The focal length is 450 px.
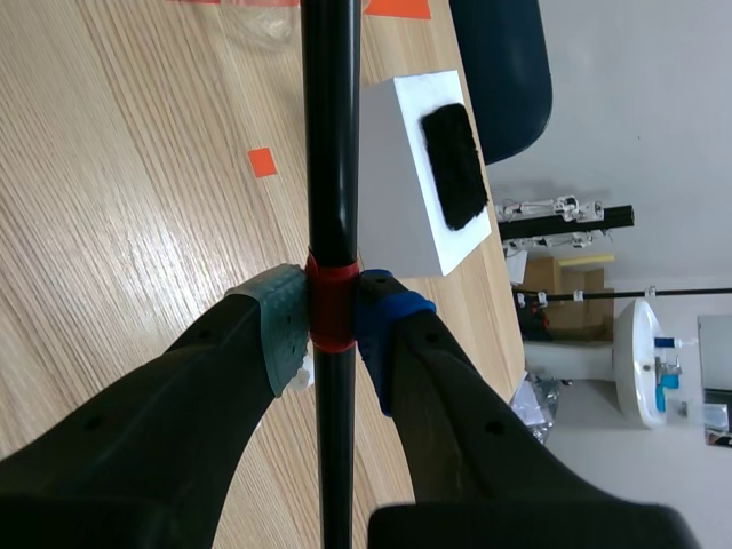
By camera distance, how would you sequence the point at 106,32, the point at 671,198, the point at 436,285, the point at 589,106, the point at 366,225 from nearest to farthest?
1. the point at 106,32
2. the point at 366,225
3. the point at 436,285
4. the point at 589,106
5. the point at 671,198

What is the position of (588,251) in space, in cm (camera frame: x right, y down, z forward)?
(106.9, -10.4, 221.0)

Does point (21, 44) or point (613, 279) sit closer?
point (21, 44)

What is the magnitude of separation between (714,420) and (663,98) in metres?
1.520

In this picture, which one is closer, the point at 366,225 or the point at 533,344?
the point at 366,225

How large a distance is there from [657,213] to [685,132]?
1.573 ft

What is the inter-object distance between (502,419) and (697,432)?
100.26 inches

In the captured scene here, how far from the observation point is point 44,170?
0.692 feet

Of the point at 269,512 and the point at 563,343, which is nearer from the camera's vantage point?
the point at 269,512

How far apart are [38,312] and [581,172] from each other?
6.000 feet

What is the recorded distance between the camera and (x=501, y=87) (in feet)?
2.128

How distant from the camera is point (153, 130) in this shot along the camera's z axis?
0.255 meters

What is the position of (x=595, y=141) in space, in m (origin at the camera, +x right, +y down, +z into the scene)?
(0.782, -0.460, 1.561)

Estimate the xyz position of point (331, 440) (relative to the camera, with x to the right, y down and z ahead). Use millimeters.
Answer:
(-13, 52, 137)

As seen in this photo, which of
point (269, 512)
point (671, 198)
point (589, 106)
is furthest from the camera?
point (671, 198)

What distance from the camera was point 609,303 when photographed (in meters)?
2.307

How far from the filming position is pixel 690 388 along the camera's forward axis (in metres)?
2.116

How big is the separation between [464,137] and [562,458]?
7.795 ft

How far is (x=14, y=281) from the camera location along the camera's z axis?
20.0 centimetres

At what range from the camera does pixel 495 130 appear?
674 mm

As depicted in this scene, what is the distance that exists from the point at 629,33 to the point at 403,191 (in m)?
1.244

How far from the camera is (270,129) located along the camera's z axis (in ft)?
1.062

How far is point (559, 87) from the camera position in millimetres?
1401
